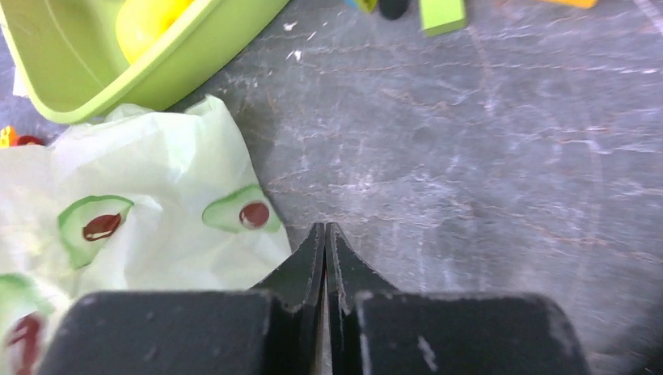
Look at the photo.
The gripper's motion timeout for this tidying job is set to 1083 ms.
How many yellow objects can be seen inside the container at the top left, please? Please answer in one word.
One
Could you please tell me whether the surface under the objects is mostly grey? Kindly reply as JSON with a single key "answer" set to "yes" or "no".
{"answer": "yes"}
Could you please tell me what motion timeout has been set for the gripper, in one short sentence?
The gripper's motion timeout is set to 1083 ms.
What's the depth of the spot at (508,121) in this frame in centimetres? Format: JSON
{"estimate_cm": 20.8}
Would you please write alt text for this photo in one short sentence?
A black gripper hovers over a grey marbled surface beside a white sheet with green and dark red prints and a green container.
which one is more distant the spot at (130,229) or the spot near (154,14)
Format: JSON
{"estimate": "spot near (154,14)"}
